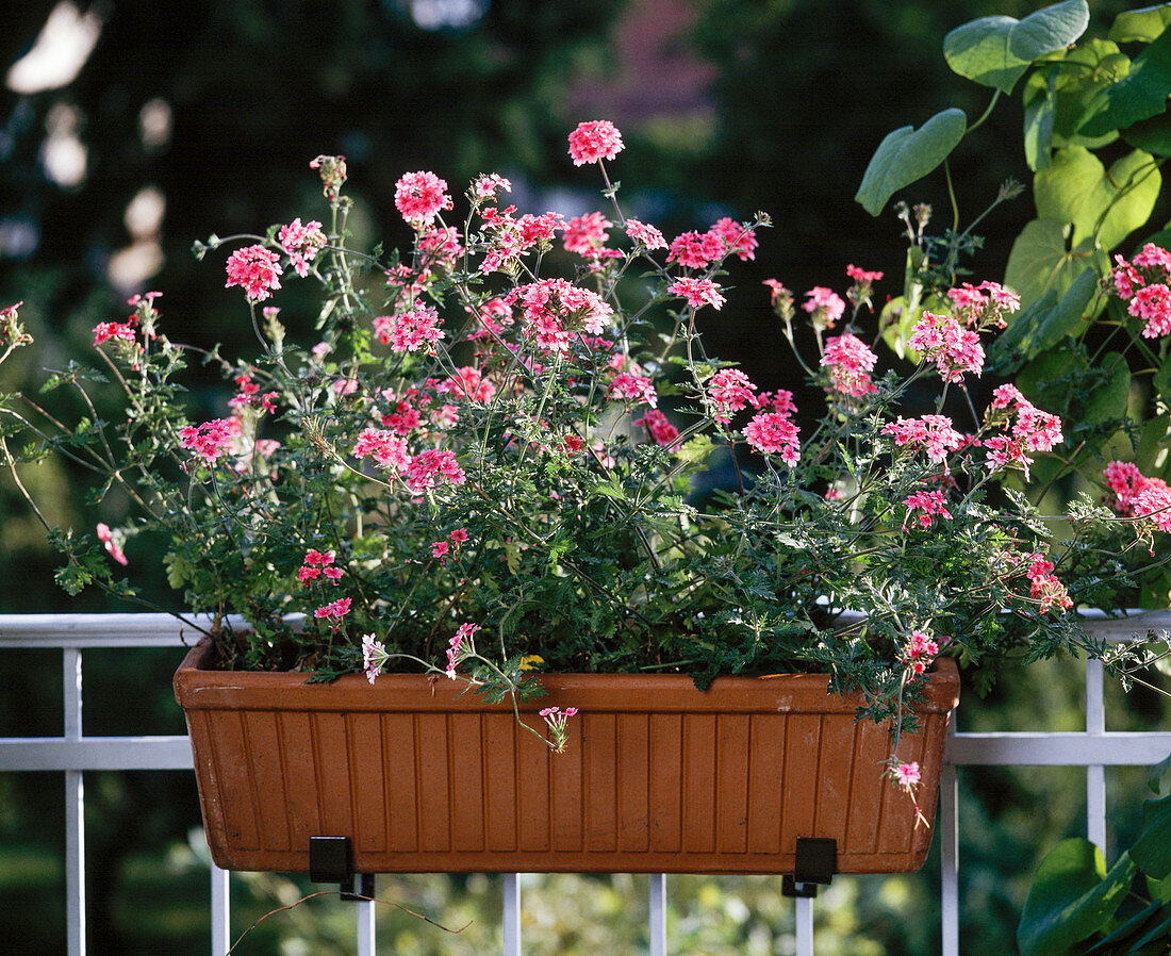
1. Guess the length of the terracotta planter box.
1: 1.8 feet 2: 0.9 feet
1: 1.8 feet
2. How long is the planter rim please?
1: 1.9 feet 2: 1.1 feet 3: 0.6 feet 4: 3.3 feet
1: 1.9 feet
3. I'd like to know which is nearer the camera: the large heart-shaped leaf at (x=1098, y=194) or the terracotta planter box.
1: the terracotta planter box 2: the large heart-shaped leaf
1: the terracotta planter box
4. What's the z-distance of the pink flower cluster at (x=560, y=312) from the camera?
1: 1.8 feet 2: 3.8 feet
2: 3.8 feet
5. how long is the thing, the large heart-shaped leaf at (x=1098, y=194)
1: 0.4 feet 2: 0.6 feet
1: 0.4 feet
